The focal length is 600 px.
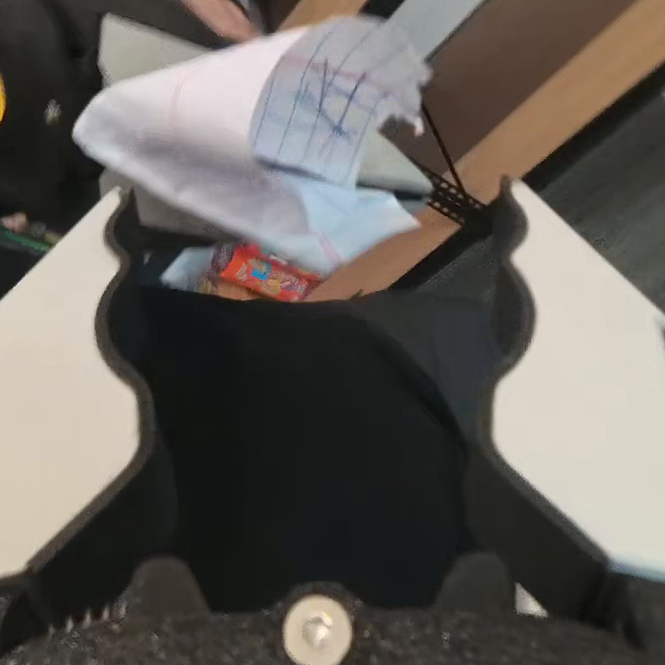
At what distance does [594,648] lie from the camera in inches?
2.20

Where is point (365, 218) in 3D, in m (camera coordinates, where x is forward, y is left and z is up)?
(0.156, -0.008, 0.032)

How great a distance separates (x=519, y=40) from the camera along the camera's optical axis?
143.5 cm

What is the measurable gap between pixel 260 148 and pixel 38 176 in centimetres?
10.3

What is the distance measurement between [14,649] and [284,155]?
0.101 meters

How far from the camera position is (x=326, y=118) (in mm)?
128

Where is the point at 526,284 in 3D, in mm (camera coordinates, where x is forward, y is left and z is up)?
(100, -32, 9)

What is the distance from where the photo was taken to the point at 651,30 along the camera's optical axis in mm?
1169

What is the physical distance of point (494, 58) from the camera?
1487 mm

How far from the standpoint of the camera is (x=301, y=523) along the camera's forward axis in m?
0.302

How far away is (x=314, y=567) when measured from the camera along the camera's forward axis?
0.296m

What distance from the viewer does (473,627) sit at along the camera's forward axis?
0.186ft

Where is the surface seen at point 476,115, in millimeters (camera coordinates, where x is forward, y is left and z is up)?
(1488, -368, 572)

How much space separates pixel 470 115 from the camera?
4.927 ft
